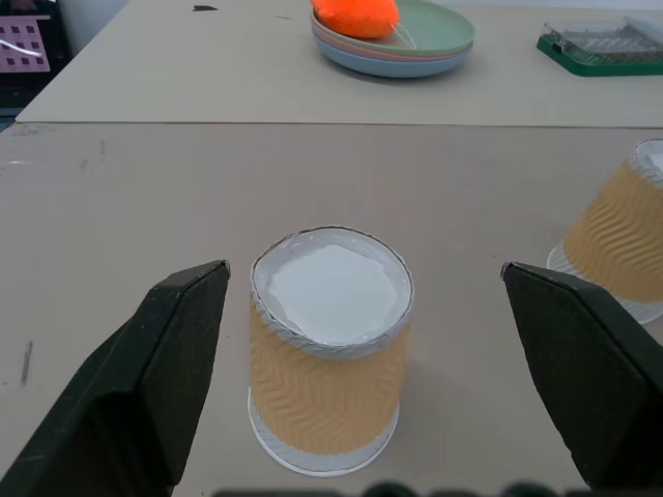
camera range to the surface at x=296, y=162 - 32.5 cm
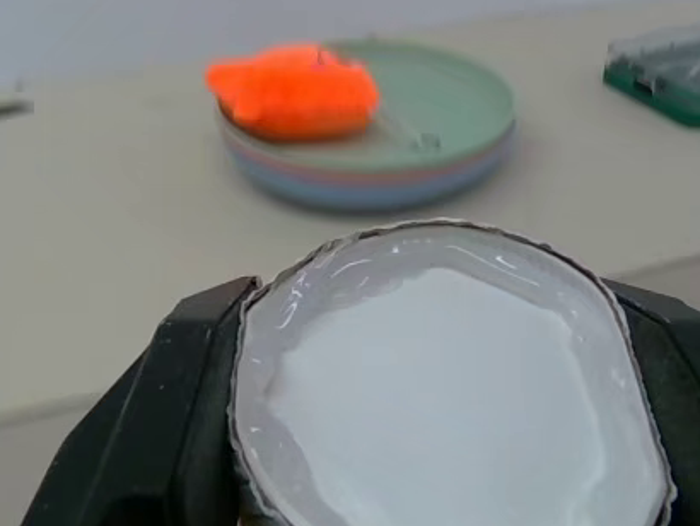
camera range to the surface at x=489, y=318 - 8.3 cm
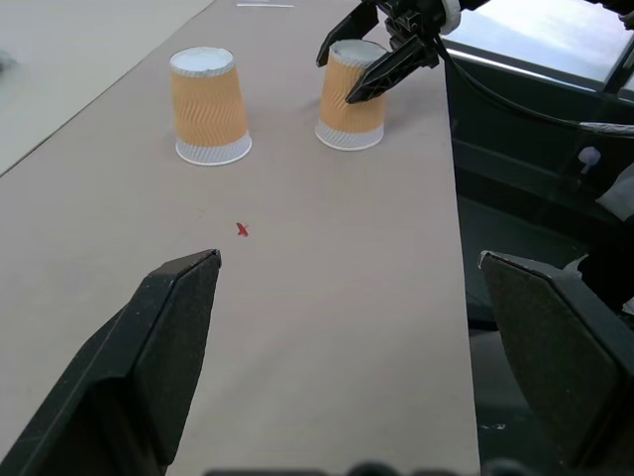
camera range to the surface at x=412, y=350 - 23.8 cm
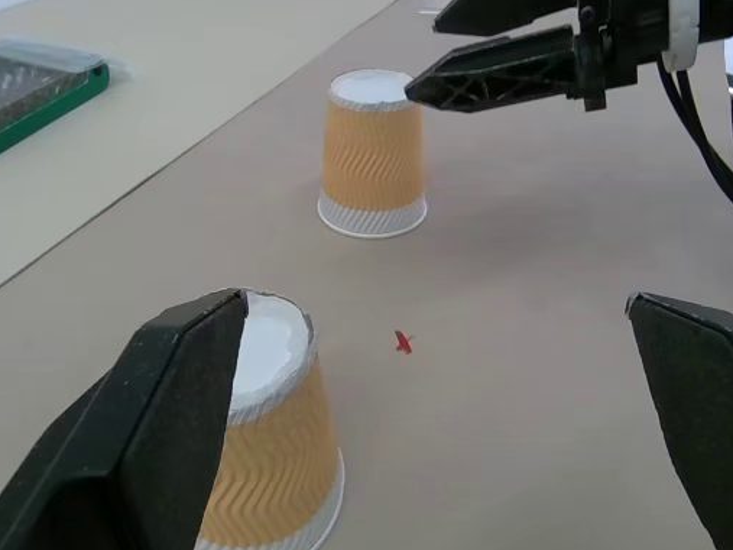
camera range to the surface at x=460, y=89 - 26.2 cm
